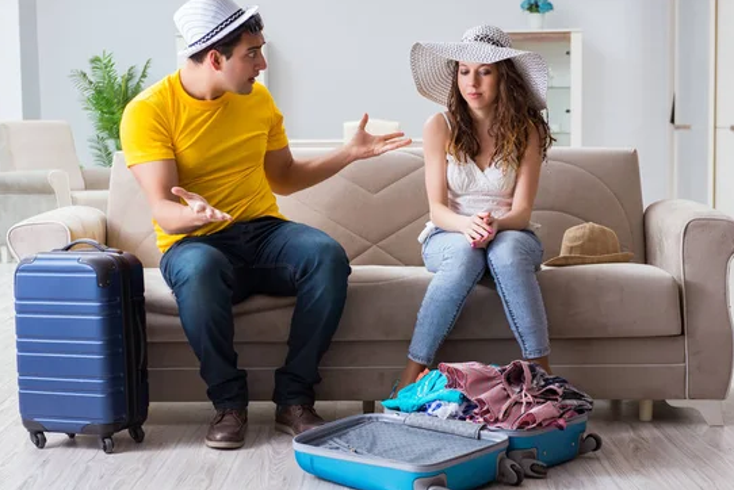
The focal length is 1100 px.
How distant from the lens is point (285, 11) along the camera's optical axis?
875cm

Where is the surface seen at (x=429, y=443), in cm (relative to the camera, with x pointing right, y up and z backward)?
(14, -45, -248)

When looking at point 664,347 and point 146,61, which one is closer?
point 664,347

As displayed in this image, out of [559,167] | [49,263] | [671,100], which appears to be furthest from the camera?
[671,100]

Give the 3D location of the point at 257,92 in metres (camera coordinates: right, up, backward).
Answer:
(-0.31, 0.44, -3.15)

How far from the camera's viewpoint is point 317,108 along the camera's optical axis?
28.9 ft

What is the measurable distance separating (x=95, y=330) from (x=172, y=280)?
0.24 meters

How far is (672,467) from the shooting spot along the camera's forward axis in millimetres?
2554

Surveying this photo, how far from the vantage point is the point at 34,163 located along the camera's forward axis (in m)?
7.27

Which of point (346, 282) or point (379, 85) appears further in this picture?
point (379, 85)

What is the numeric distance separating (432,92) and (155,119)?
2.77 ft

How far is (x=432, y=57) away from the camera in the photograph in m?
3.15

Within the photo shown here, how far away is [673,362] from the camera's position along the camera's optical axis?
294 centimetres

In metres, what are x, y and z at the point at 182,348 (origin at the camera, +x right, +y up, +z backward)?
(-0.50, -0.28, -2.95)

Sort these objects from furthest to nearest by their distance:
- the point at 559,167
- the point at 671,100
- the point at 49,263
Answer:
1. the point at 671,100
2. the point at 559,167
3. the point at 49,263

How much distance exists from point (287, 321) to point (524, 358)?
63 centimetres

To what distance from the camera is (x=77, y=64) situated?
8.82 m

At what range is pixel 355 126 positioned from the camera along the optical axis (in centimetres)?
726

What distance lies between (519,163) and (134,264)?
108 centimetres

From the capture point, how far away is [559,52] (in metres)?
8.51

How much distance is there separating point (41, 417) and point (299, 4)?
6.43m

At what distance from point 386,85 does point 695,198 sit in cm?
254

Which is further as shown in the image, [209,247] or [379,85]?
[379,85]
